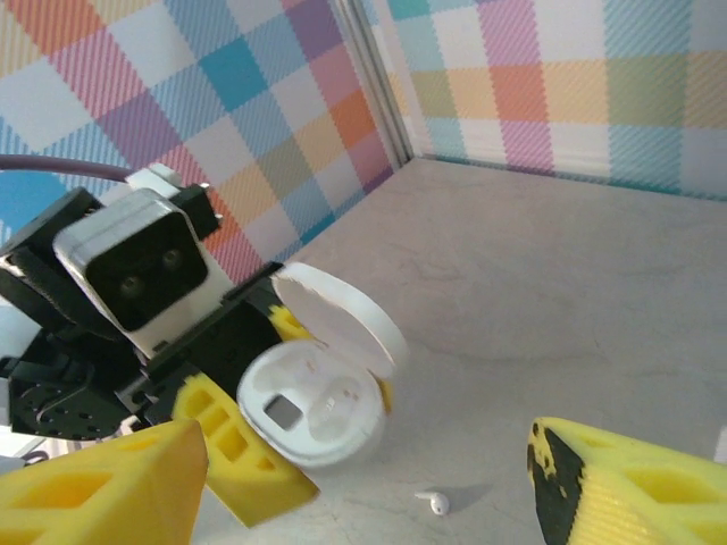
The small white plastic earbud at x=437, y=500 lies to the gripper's right.
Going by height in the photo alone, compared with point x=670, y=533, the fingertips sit higher.
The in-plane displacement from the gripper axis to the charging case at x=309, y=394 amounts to 1.9 centimeters to the left and 3.4 centimeters down.
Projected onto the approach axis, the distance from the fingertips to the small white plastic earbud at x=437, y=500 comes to 19.1 centimeters.
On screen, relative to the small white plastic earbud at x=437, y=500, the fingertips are higher.
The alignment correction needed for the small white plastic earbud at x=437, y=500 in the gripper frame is 6.7 centimeters to the right and 27.3 centimeters down.
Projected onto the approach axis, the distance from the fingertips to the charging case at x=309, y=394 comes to 5.3 centimeters.
